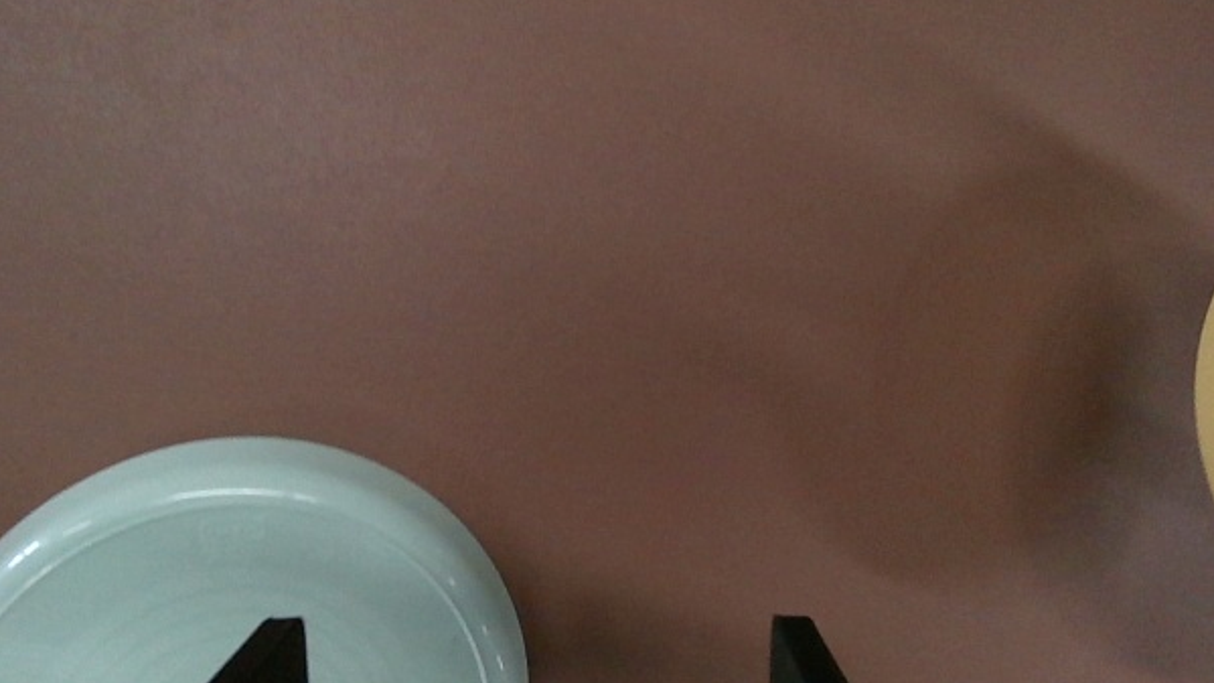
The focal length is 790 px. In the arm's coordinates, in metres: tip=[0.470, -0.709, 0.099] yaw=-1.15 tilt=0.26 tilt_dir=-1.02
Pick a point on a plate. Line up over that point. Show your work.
Plate: at (98, 617)
Going straight down, the gripper lands at: (476, 504)
Gap right in the image ≈ -0.112 m
Gap up in the image ≈ -0.020 m
Image right, in the arm's axes = (cos(yaw), sin(yaw)) = (cos(-1.15), sin(-1.15)) = (0.408, -0.913)
Image up, in the arm's axes = (-sin(yaw), cos(yaw)) = (0.913, 0.408)
Move = gap right × image right + gap up × image up = -0.112 × (0.408, -0.913) + (-0.020) × (0.913, 0.408) = (-0.064, 0.094) m
Goal = tip + move = (0.470, -0.709) + (-0.064, 0.094) = (0.406, -0.615) m
Distance to move = √((-0.064)² + 0.094²) = 0.114 m
Lined up to begin with (within 0.02 m)? 0.114 ≥ 0.02, so no
